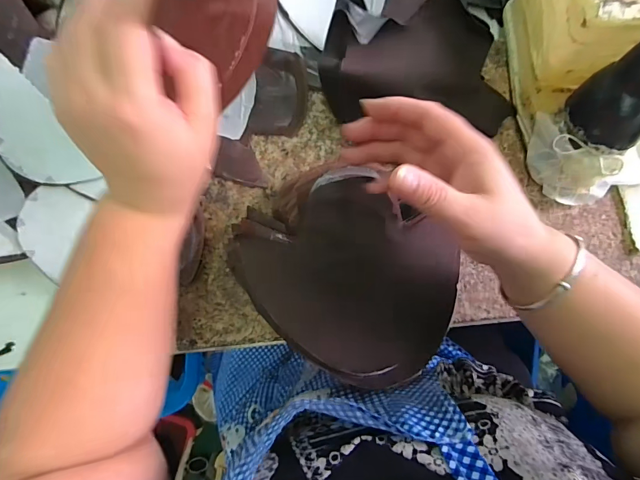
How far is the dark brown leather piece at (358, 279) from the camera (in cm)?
33.1
